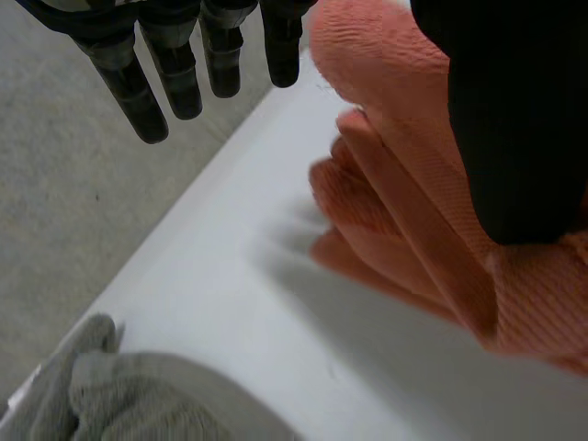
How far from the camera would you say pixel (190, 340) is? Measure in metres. Approximately 0.248m.
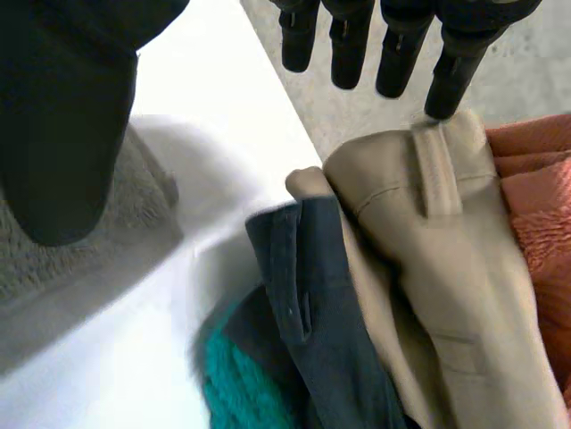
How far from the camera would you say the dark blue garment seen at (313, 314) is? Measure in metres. Approximately 0.135m.
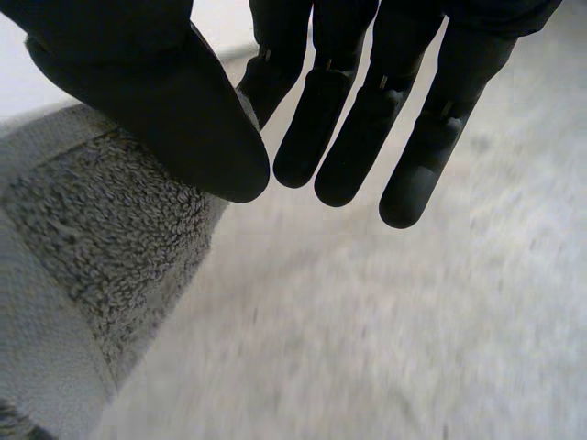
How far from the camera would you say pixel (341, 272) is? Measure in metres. Approximately 0.654m.
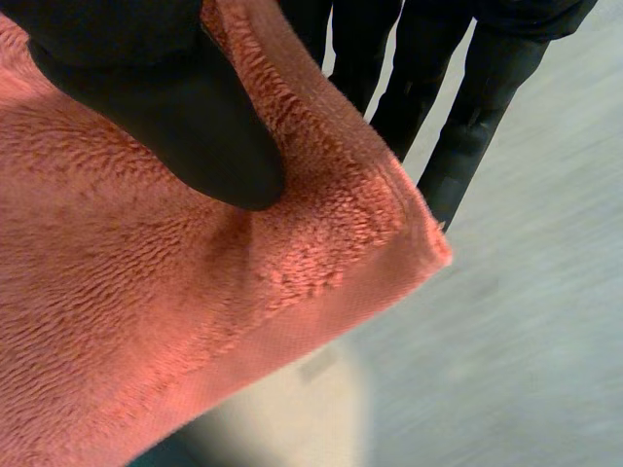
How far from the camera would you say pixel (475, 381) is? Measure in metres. Approximately 0.650m.
